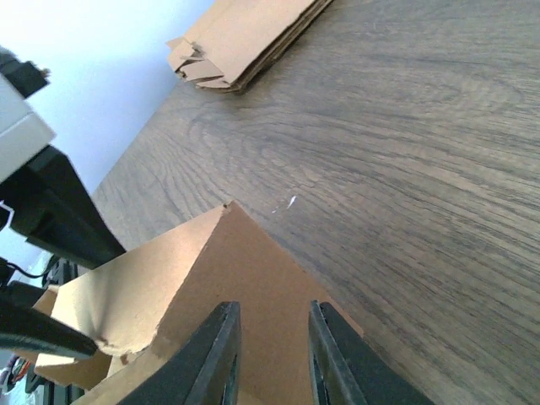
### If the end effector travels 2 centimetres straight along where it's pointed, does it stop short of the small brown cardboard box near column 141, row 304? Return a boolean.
True

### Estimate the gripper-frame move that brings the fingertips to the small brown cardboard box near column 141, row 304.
5.4 centimetres to the left, 2.3 centimetres down and 3.2 centimetres forward.

